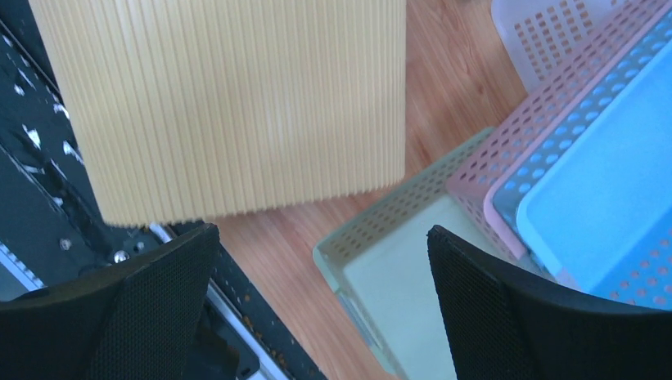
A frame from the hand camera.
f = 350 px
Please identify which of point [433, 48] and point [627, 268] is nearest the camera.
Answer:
Point [627, 268]
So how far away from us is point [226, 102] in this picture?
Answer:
17.3 cm
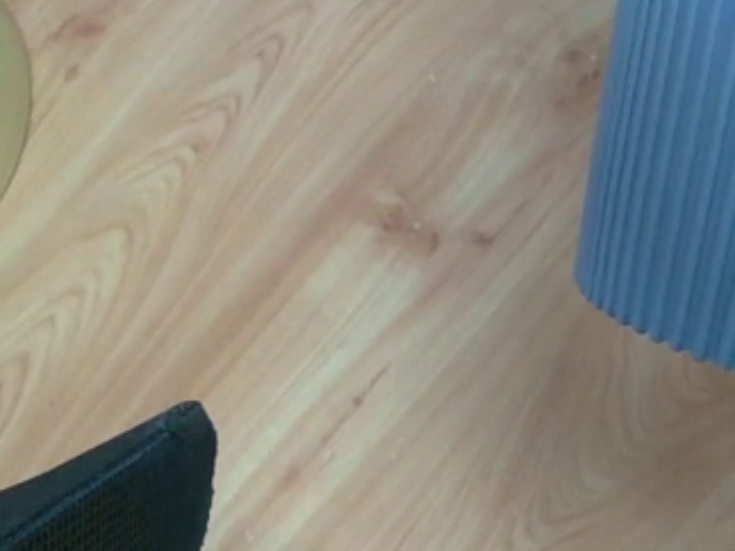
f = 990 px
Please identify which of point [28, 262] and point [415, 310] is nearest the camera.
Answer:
Point [415, 310]
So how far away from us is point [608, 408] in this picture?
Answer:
33.8 cm
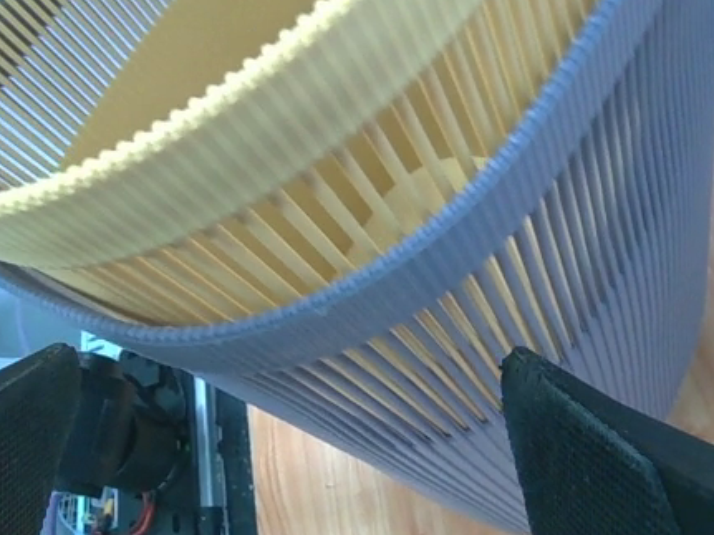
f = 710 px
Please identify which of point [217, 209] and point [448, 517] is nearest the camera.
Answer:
Point [217, 209]
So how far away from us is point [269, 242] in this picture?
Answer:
11.8 cm
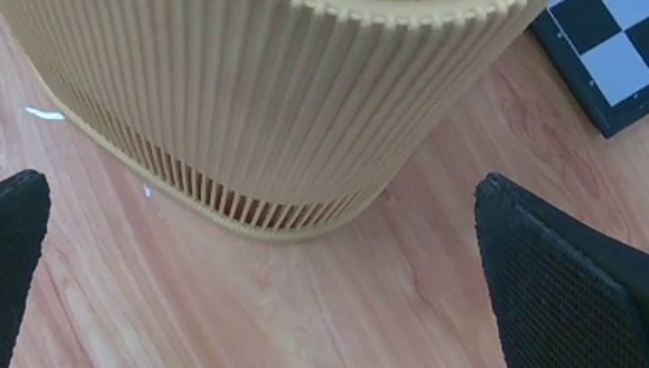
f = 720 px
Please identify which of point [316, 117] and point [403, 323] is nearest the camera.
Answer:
Point [316, 117]
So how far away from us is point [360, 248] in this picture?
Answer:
43.1 cm
